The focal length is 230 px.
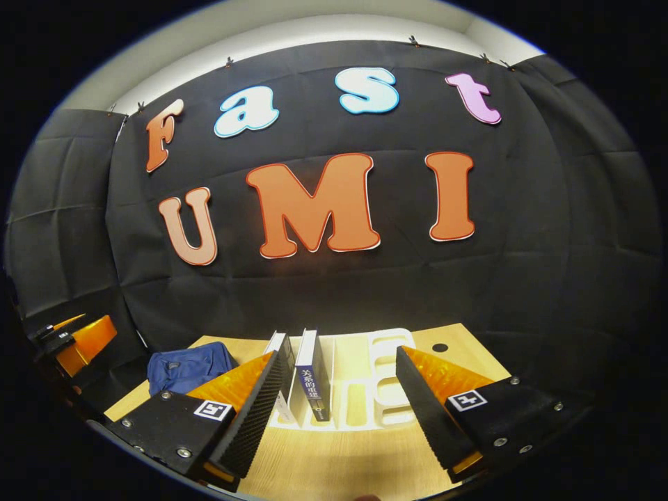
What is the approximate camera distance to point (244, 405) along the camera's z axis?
69 millimetres

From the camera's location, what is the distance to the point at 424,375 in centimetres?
9.0

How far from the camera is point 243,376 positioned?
0.095m

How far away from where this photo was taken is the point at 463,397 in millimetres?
60
